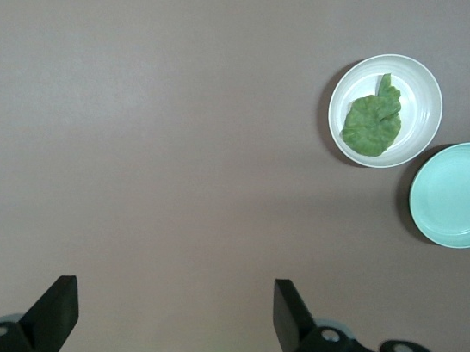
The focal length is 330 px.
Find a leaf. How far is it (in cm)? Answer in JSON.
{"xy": [371, 130], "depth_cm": 59.6}
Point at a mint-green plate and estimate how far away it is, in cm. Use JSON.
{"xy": [440, 188], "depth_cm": 61.7}
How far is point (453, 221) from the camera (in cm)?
62.5
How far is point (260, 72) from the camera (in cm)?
60.3
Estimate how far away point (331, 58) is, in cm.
59.5
